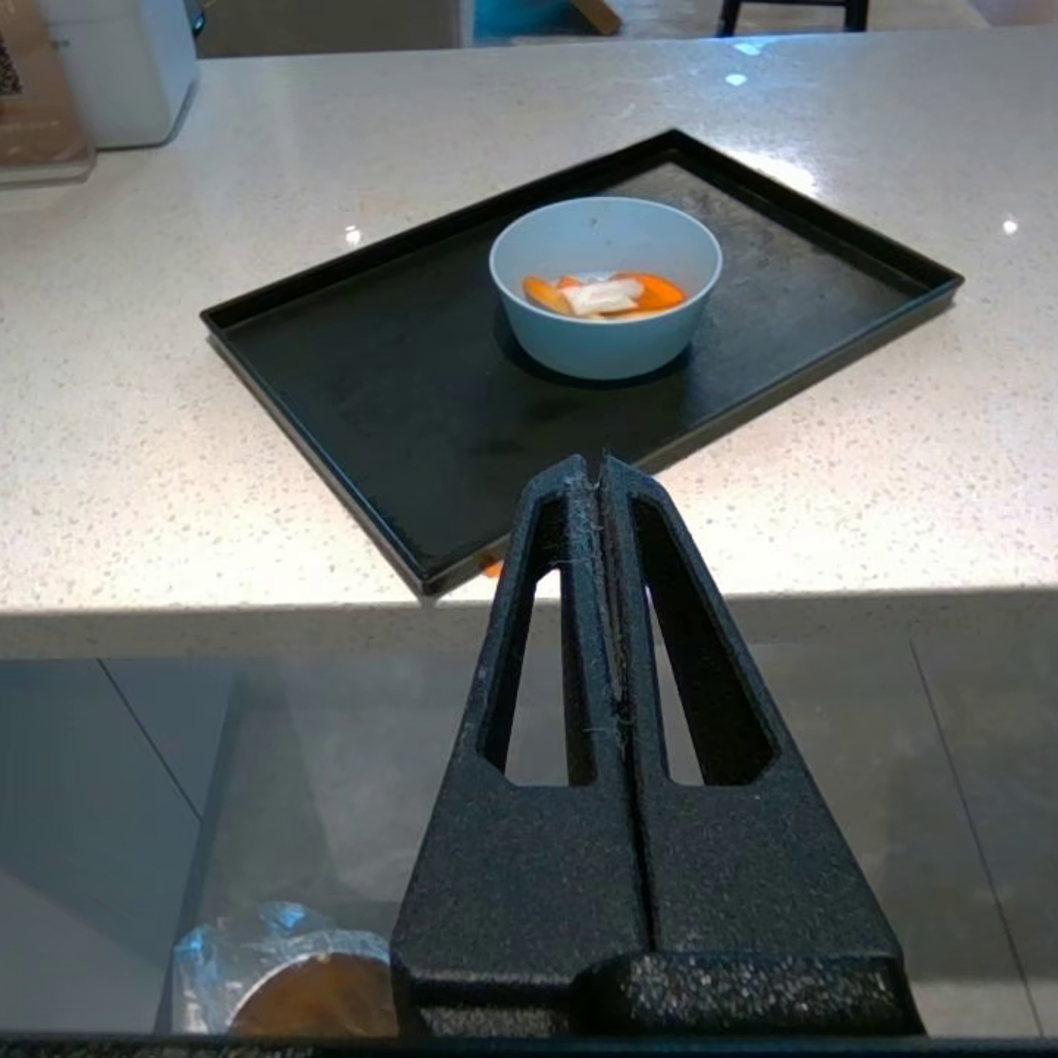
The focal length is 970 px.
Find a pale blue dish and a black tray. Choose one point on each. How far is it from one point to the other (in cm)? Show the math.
Pale blue dish: at (585, 237), depth: about 55.5 cm
Black tray: at (369, 347), depth: about 54.0 cm
Gap in the image plane: about 13.9 cm
Depth gap = 55.5 - 54.0 = 1.5 cm
Distance = sqrt(gap in the image plane^2 + depth gap^2) = sqrt(13.9^2 + 1.5^2) = 14.0 cm
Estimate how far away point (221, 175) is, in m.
0.686
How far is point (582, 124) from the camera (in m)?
0.725
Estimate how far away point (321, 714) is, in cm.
131.6
